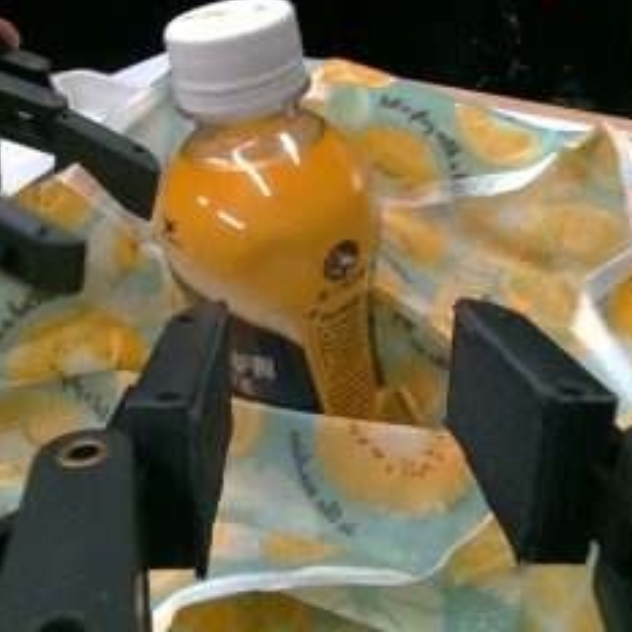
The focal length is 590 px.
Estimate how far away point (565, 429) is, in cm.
7.0
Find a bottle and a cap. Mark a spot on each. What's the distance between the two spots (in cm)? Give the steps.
Bottle: at (265, 205), depth ≈ 13.6 cm
Cap: at (232, 42), depth ≈ 12.2 cm
Gap across the image ≈ 3.2 cm
Depth gap = 13.6 - 12.2 = 1.4 cm
Distance = √(gap across the image² + depth gap²) = √(3.2² + 1.4²) = 3.5 cm
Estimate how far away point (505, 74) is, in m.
1.791
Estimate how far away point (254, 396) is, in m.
0.178
